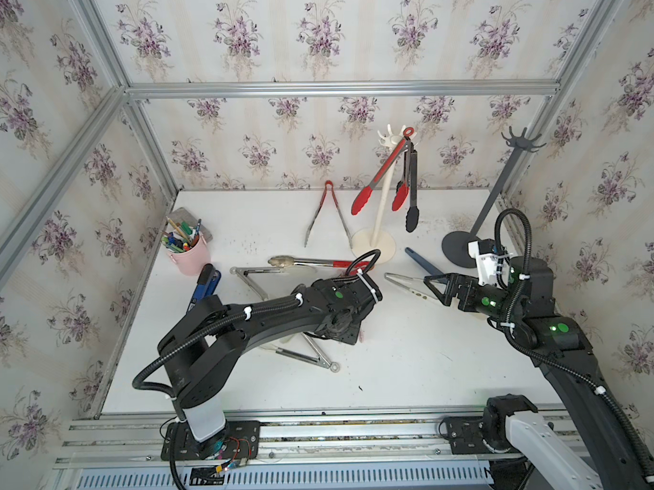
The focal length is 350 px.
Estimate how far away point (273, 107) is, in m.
1.04
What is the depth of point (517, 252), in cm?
108.1
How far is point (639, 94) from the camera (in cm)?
76.6
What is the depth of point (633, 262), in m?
0.78
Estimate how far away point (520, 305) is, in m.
0.58
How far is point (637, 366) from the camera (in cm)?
77.0
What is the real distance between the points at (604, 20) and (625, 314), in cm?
68.8
